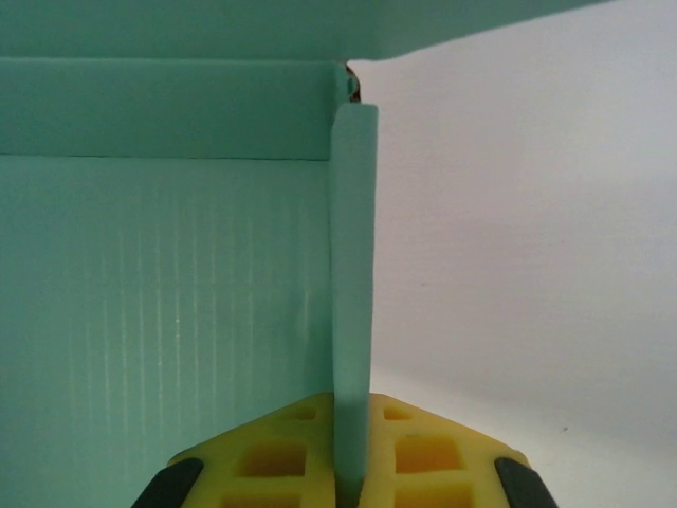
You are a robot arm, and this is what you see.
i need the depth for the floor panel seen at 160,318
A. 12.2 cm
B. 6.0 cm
A.

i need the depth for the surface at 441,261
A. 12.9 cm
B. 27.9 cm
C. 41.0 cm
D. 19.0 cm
D.

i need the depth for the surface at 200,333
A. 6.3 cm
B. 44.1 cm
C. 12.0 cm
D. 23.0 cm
C.

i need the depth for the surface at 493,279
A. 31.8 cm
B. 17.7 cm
B.

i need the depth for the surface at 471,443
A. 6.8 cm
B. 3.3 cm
A.

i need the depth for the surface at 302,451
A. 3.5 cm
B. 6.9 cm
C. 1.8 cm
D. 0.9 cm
B.

